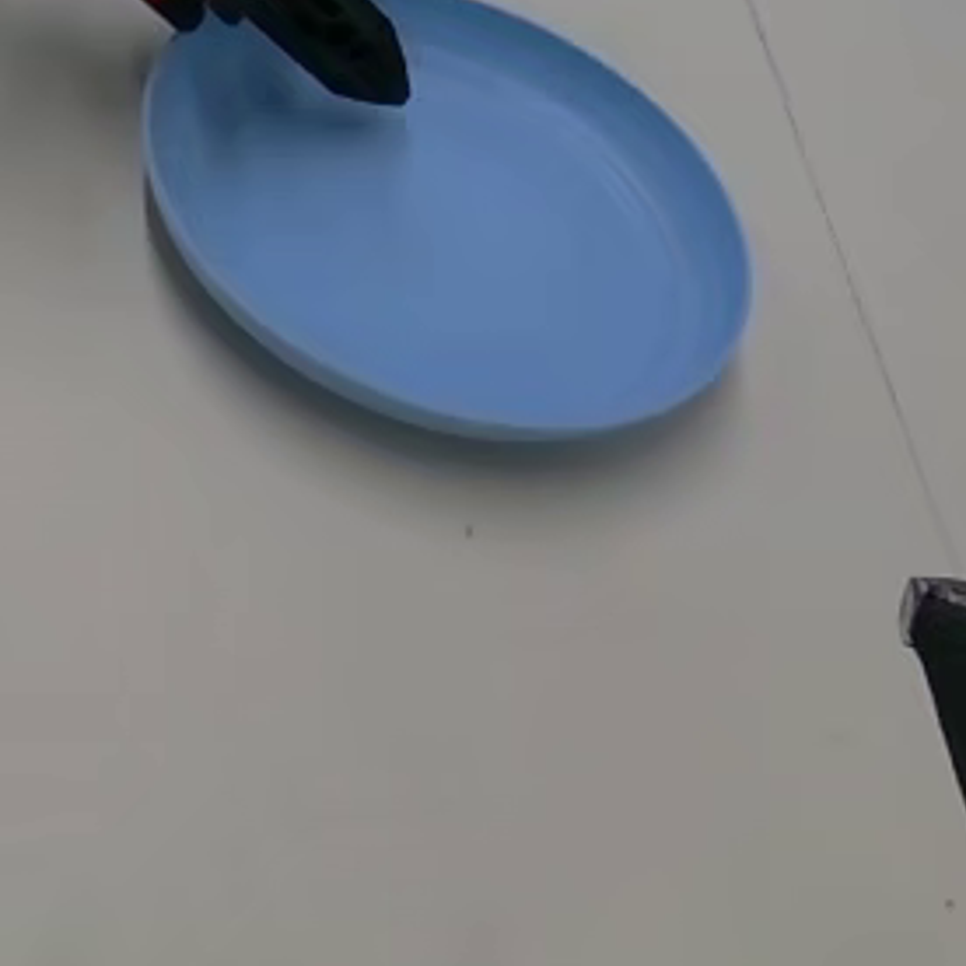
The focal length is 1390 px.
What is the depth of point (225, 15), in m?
0.399
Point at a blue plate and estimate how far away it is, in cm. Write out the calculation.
Pixel: (505, 257)
Edge pixels: (155, 68), (728, 354)
Apparent size = sqrt((728 - 155)^2 + (354 - 68)^2) = 640 px
True size ≈ 18.5 cm
Depth = focal length * true size / apparent size = 1390 * 18.5 / 640 = 40.2 cm
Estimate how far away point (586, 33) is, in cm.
51.1
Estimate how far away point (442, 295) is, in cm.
40.1
